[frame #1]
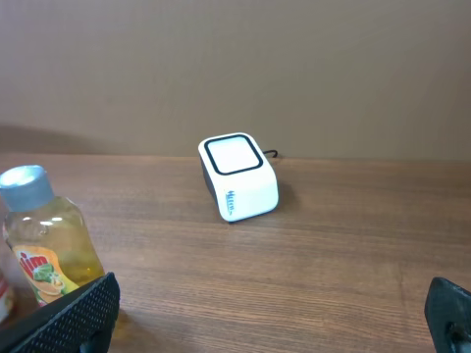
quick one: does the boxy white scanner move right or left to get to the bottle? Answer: left
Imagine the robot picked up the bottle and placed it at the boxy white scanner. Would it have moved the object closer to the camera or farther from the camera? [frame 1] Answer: farther
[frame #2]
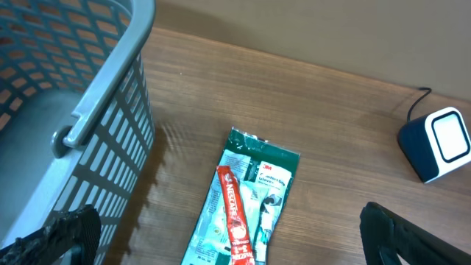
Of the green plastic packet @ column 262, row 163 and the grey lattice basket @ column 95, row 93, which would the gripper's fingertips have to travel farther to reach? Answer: the green plastic packet
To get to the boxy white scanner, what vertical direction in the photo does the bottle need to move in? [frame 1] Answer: up
